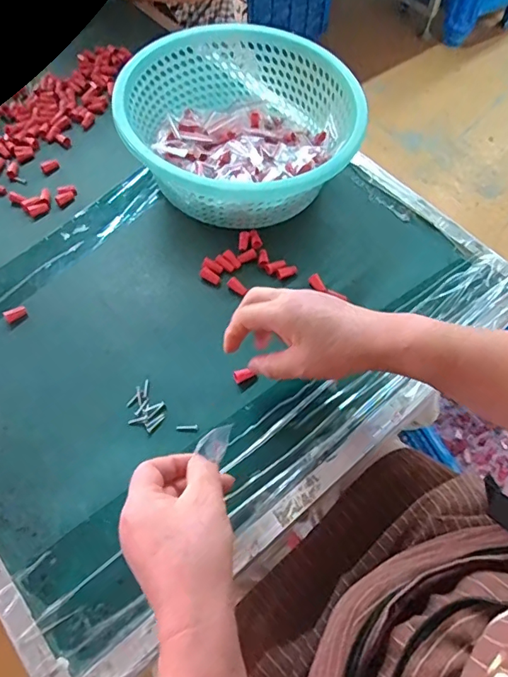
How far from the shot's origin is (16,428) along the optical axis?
0.479 metres

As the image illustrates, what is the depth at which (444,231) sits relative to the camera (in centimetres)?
58.9

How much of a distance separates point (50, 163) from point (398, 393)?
20.42 inches

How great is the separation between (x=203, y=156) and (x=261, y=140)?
72mm

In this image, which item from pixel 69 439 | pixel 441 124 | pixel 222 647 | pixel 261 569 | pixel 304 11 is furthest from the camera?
pixel 304 11

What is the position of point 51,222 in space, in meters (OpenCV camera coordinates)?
(-0.247, -0.142, 0.603)

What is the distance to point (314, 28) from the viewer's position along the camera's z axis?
2.068 m

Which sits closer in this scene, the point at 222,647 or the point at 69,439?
the point at 222,647

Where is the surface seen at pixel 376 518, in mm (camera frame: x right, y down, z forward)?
(123, 181, 497)

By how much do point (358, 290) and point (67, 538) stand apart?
1.271 ft

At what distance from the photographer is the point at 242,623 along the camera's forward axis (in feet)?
1.542

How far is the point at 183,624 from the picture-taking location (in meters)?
0.271

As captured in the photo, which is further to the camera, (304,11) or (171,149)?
(304,11)

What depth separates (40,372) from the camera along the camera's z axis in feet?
1.663

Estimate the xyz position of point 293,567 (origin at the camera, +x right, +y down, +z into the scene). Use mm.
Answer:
(38, 220, 476)

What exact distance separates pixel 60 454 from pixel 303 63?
0.534m

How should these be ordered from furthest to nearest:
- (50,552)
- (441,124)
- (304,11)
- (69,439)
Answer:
(304,11) → (441,124) → (69,439) → (50,552)

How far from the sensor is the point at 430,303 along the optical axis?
1.788 feet

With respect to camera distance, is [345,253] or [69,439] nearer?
[69,439]

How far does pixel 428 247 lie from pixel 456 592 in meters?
0.380

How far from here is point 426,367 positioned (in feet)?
1.215

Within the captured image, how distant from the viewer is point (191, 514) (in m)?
0.303

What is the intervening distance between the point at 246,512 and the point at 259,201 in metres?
0.315
